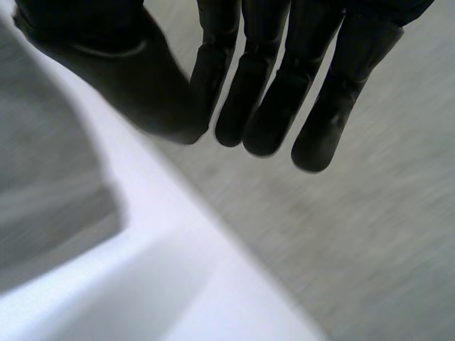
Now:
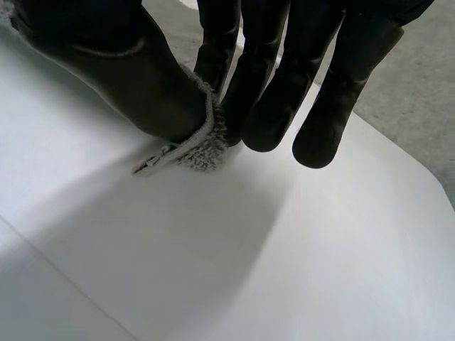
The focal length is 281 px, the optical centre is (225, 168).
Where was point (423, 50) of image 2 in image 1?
[310, 250]
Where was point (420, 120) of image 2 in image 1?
[308, 303]
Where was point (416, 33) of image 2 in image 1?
[306, 236]
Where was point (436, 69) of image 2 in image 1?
[319, 266]
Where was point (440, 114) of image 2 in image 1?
[323, 303]
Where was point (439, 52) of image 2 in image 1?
[321, 254]
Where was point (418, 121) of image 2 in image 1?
[307, 303]
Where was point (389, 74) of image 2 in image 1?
[285, 260]
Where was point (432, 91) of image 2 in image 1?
[317, 283]
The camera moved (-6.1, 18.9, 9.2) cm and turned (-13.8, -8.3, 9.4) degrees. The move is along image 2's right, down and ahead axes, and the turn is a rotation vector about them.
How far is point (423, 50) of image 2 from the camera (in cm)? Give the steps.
Match in image 1: (310, 250)
Lens distortion: small
Without the rotation = (310, 250) rotated by (13.8, 8.3, -9.4) degrees = (360, 164)
Shift in y = 164 - 50 = 114 px
Pixels from centre = 164 - 168 = -4 px
Depth = (focal length × move down - pixels from centre × move ahead) / shift = (281 × 18.9 - (-4) × 9.2) / 114 = (5310.9 - (-36.8)) / 114 = 5347.7 / 114 = 46.9 cm
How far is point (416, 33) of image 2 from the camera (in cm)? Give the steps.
Match in image 1: (306, 236)
Lens distortion: small
Without the rotation = (306, 236) rotated by (13.8, 8.3, -9.4) degrees = (355, 151)
Shift in y = 151 - 33 = 118 px
Pixels from centre = 151 - 168 = -17 px
Depth = (focal length × move down - pixels from centre × move ahead) / shift = (281 × 18.9 - (-17) × 9.2) / 118 = (5310.9 - (-156.4)) / 118 = 5467.3 / 118 = 46.3 cm
